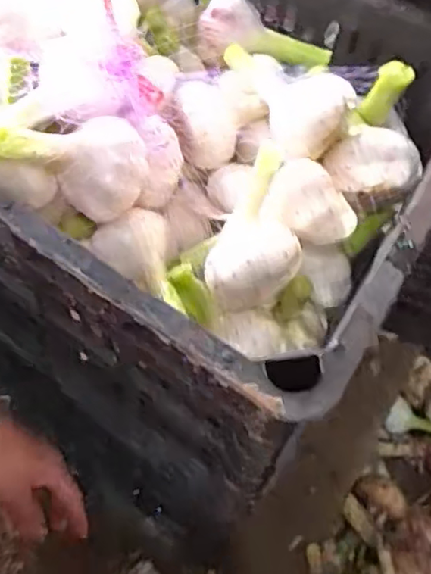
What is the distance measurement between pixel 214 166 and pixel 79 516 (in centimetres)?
30.7

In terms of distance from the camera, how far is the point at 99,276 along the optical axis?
29.0cm

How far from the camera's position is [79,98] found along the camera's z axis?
0.337 m

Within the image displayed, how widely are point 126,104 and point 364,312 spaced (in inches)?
6.99

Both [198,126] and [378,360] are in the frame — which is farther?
[378,360]

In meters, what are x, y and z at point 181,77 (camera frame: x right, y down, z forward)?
(-0.023, -0.143, 0.390)

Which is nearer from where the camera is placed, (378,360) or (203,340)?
(203,340)

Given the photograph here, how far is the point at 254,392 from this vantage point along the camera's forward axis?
0.270m

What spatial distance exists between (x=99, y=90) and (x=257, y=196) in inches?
4.41

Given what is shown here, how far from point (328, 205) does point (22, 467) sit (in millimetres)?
291

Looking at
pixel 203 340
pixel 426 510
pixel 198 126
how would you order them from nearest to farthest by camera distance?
pixel 203 340, pixel 198 126, pixel 426 510

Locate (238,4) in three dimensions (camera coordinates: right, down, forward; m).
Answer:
(0.018, -0.216, 0.430)

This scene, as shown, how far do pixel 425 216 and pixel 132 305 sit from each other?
0.156 metres

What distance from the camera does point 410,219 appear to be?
1.045ft

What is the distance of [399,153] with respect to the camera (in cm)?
37.2

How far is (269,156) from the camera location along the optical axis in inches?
12.81

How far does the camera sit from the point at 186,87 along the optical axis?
387mm

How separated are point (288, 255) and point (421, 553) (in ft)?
1.558

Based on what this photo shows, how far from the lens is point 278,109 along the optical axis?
0.382m

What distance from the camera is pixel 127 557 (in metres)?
0.642

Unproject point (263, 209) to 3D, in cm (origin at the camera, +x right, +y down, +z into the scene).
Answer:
(2.6, -4.6, 34.0)

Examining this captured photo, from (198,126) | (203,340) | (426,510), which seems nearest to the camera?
(203,340)
